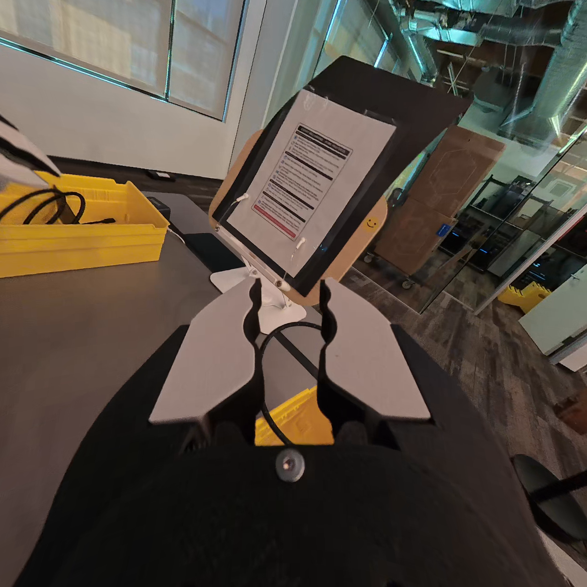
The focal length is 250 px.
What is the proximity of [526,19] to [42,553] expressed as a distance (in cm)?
476.3

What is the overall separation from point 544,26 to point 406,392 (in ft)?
15.410

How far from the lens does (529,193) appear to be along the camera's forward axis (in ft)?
15.693

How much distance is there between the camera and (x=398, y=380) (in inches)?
2.86

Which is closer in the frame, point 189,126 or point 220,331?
point 220,331

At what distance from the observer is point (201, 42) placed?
2517mm

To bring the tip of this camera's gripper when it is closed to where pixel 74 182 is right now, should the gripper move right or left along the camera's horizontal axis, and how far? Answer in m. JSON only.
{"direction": "left", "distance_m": 0.476}

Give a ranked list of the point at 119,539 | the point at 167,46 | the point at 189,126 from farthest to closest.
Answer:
the point at 189,126, the point at 167,46, the point at 119,539

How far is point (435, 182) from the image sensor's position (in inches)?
100.60

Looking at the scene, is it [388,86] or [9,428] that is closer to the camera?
[9,428]

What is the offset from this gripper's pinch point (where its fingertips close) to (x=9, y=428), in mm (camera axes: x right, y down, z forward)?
(-311, 155, 125)

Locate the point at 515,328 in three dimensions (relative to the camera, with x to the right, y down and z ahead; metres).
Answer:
(3.174, 0.497, 3.524)

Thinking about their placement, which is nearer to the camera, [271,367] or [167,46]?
[271,367]

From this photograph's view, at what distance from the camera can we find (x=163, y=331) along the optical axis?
438 mm

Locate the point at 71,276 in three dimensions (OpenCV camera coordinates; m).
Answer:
(-0.410, -0.031, 0.454)

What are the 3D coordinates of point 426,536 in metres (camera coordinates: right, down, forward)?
(0.022, 0.041, 0.041)

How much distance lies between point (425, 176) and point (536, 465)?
2512 millimetres

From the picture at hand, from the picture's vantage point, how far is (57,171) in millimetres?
317

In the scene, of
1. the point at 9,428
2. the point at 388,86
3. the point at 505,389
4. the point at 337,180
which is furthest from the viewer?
the point at 505,389

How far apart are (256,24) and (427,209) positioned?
2761 millimetres

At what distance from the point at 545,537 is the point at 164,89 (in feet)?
12.228

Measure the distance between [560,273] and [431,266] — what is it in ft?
8.339

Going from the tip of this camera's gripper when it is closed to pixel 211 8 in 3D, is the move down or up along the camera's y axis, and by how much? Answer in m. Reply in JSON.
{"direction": "up", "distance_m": 2.787}

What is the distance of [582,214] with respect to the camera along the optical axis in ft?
8.468

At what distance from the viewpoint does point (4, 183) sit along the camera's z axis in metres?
0.289

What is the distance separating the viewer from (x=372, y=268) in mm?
3230

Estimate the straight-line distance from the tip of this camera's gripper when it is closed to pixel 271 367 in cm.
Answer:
35.7
